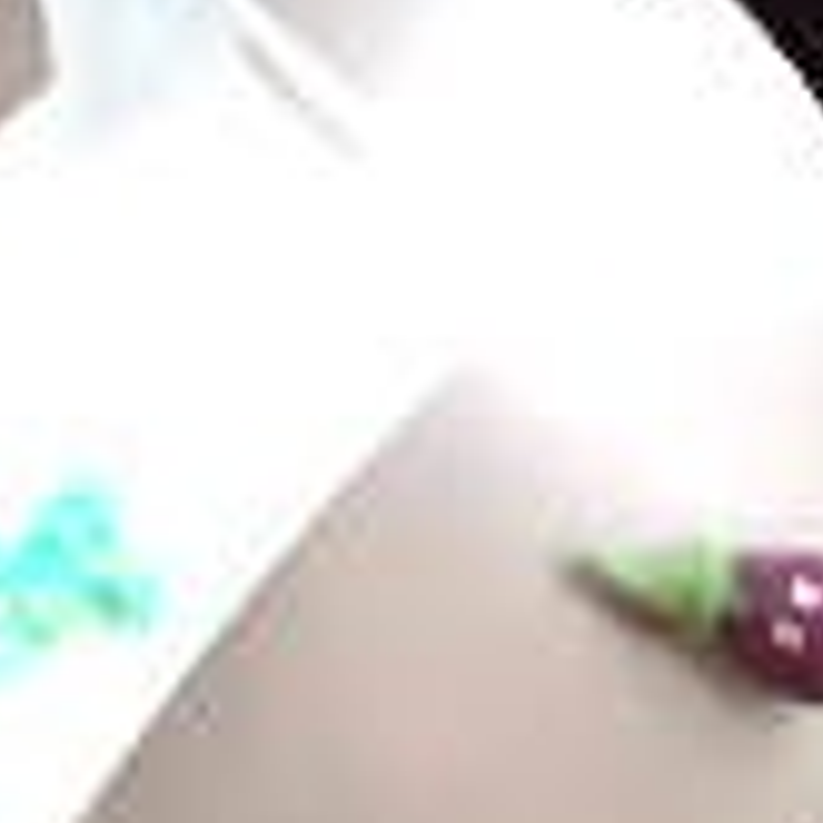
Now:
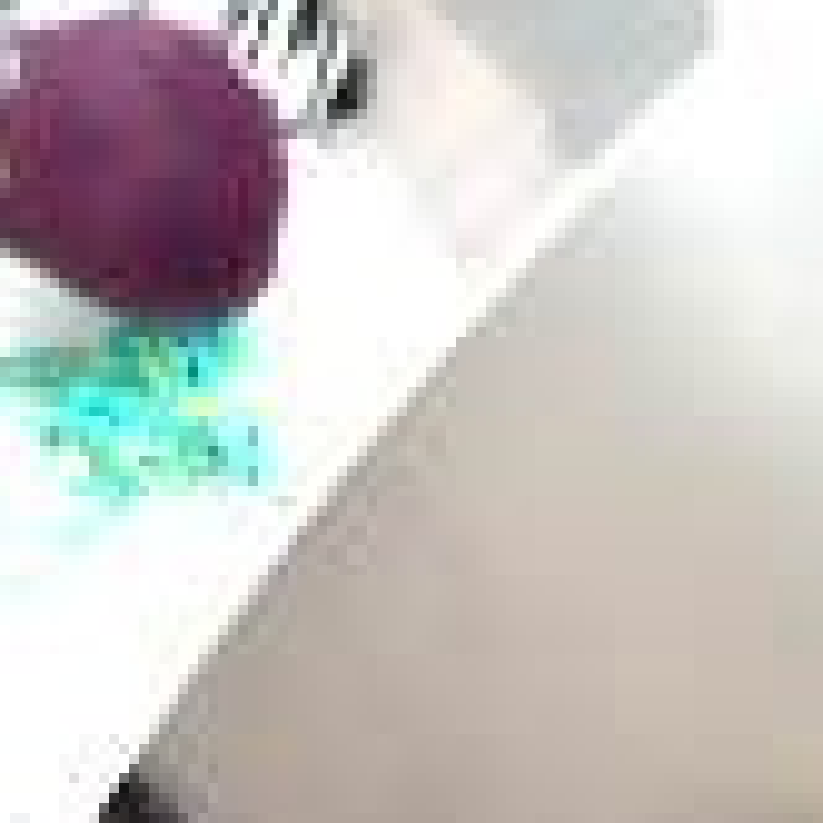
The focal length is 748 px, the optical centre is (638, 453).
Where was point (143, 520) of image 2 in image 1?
[56, 658]
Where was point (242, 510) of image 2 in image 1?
[137, 654]
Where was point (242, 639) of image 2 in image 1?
[139, 799]
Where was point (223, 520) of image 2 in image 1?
[122, 661]
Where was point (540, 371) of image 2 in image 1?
[397, 556]
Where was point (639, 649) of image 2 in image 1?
[502, 802]
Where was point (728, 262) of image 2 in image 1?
[556, 455]
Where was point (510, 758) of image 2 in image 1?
out of view
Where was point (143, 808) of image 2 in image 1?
out of view
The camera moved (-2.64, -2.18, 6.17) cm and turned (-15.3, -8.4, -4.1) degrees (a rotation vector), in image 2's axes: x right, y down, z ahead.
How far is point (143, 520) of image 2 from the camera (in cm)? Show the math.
Same point in image 1: (56, 658)
Lens distortion: too large to triangulate
Estimated depth ≈ 24.0 cm
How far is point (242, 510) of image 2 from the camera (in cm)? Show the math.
Same point in image 1: (137, 654)
Lens distortion: too large to triangulate
Estimated depth ≈ 25.1 cm
